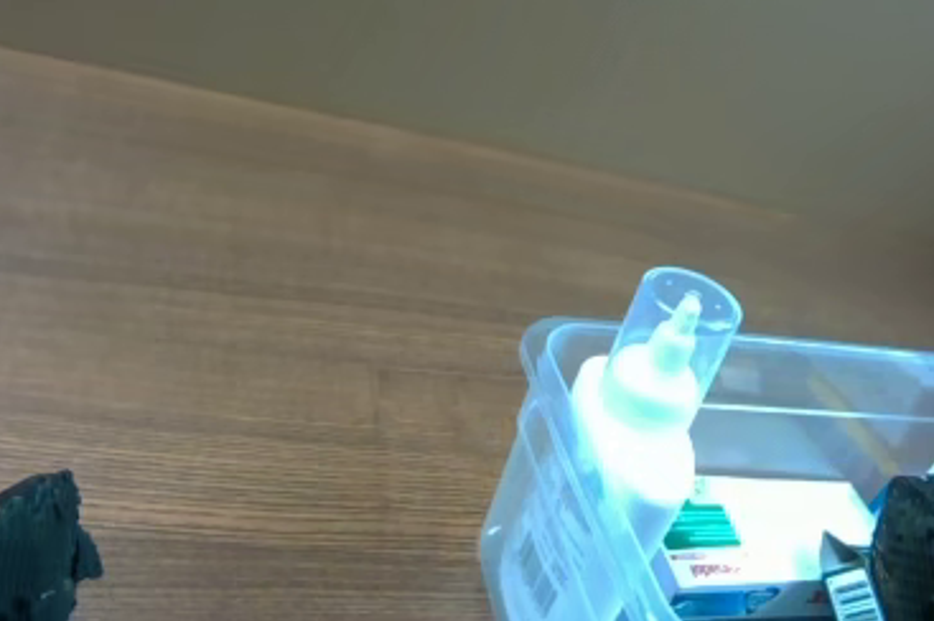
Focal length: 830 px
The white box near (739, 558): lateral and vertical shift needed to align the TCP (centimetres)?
The offset is 9.6 cm right and 17.4 cm down.
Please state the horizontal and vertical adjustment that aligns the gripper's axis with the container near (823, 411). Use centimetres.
The alignment correction needed for the container near (823, 411) in the gripper's frame is 14.2 cm right and 14.7 cm down.
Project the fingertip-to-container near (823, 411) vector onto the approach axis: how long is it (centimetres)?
About 20.3 cm.
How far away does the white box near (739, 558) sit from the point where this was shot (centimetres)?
Depth: 30.7 cm.
